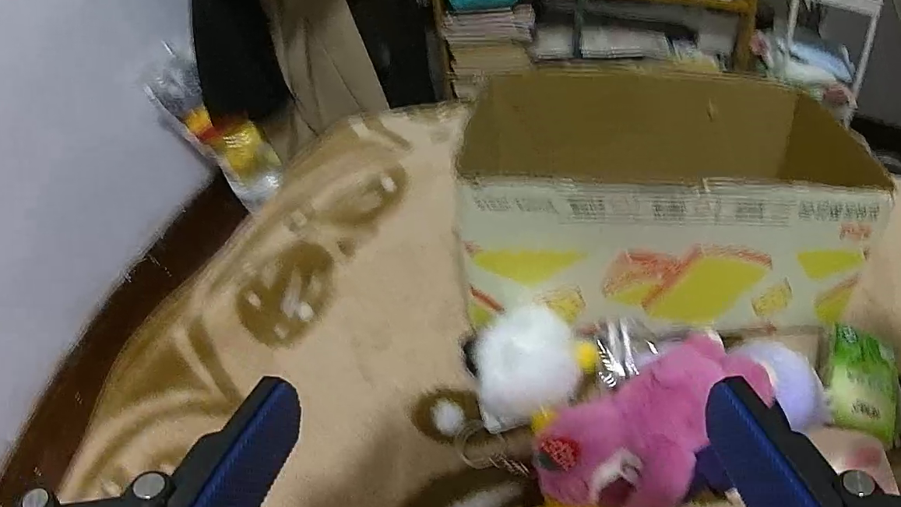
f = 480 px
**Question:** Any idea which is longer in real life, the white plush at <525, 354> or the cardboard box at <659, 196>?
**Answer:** cardboard box

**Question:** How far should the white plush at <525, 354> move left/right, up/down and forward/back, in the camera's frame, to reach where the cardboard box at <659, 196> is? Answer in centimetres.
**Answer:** right 5.9, then up 7.4, then back 1.7

